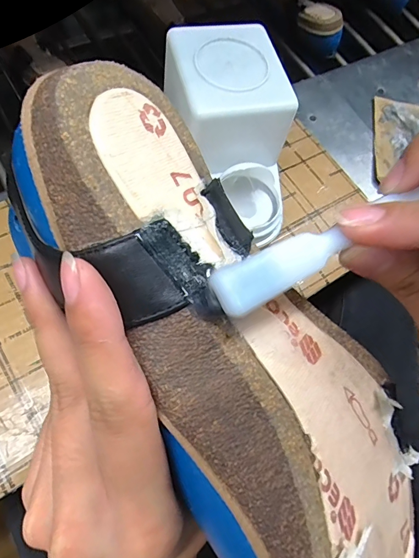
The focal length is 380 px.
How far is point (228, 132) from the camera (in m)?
0.309
